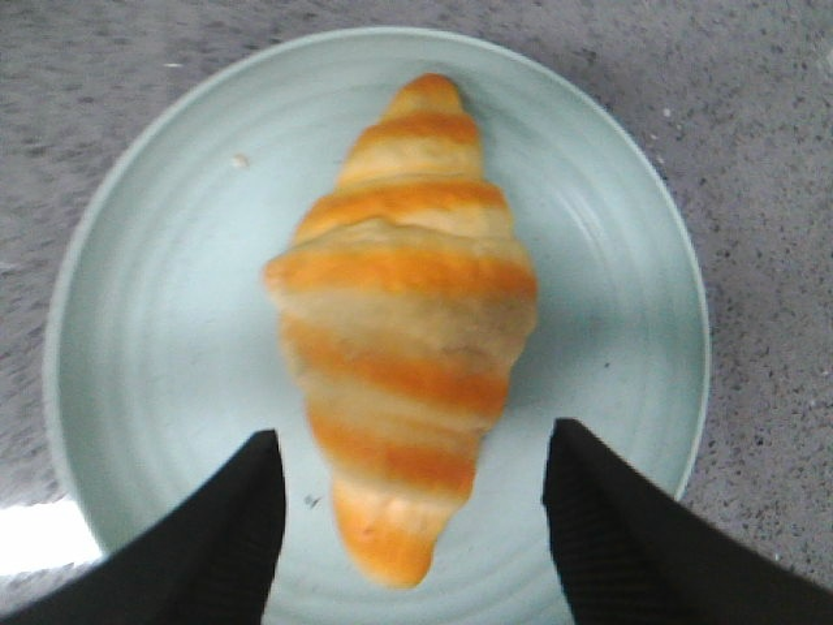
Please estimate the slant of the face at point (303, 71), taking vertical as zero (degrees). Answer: 34 degrees
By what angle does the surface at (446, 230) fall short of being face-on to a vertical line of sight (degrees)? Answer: 26 degrees
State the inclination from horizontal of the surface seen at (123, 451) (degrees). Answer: 51 degrees
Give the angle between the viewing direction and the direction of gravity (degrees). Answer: 12 degrees
